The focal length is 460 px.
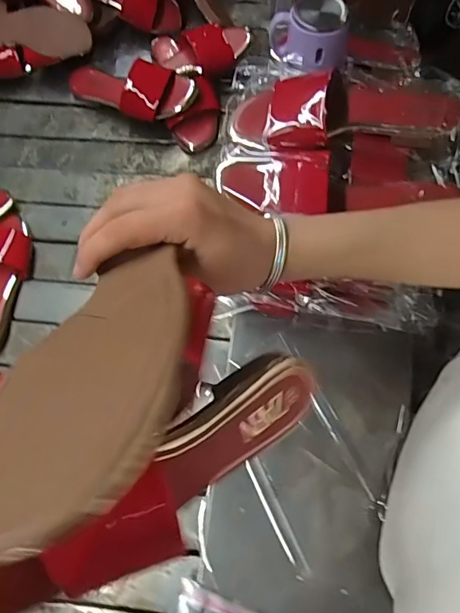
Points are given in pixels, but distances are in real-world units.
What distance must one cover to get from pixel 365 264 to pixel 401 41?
62.7 centimetres

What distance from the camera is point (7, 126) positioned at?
2.658 feet

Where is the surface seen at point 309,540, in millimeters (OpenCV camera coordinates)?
(94, 276, 542)

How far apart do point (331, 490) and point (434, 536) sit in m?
0.232

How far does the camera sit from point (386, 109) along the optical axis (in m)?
0.462

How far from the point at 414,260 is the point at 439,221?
33 millimetres

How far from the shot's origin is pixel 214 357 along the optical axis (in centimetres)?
63.4

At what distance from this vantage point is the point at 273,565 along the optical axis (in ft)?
1.730

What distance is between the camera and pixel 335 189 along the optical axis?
1.474 ft

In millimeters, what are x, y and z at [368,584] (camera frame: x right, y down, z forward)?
(156, 314, 520)

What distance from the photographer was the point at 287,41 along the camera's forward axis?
1.715 feet

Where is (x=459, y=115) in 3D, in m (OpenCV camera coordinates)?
(0.229, -0.190, 0.454)

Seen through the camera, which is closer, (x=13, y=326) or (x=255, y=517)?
(x=255, y=517)

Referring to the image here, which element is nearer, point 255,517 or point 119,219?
point 119,219

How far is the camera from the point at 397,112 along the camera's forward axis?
0.460 metres

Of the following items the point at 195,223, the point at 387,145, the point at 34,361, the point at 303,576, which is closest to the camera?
the point at 34,361

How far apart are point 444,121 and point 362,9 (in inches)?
19.46

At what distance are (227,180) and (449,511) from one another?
0.340m

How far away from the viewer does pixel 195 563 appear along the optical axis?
549mm

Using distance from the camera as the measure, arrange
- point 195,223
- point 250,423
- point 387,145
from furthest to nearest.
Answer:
point 387,145 → point 250,423 → point 195,223

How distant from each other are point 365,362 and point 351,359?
0.058ft

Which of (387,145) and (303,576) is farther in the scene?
(303,576)

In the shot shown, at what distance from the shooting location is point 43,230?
2.400 ft
